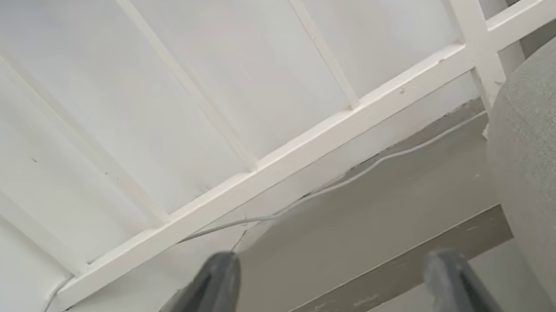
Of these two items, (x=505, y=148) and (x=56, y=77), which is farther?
(x=56, y=77)

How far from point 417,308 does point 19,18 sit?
0.869 m

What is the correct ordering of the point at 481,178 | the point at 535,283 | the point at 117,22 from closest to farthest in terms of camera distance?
the point at 535,283 < the point at 481,178 < the point at 117,22

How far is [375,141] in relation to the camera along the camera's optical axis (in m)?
1.038

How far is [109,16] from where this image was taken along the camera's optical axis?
94.6 cm

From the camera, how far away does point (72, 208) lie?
946 mm

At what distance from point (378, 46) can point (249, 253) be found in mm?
502

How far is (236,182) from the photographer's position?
81.3cm

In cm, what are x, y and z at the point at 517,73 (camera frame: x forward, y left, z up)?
(44.1, -22.3, 7.7)

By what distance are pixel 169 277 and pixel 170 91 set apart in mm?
400

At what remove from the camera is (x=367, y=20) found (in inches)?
38.15

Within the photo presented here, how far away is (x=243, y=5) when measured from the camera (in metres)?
0.955

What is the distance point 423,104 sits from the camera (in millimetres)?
1007

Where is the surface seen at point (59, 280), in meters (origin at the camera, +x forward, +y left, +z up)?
(0.918, 0.418, -0.238)

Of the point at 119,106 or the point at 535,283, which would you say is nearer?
the point at 535,283

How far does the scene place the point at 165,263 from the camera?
1049 millimetres

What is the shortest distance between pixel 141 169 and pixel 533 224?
850 millimetres

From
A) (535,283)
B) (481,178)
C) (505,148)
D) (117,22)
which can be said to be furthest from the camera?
(117,22)

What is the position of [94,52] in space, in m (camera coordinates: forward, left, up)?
(0.971, 0.347, 0.194)

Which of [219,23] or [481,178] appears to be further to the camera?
[219,23]

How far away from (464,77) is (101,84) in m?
0.731

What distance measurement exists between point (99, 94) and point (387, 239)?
2.087 ft

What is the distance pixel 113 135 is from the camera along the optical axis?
1.034 meters
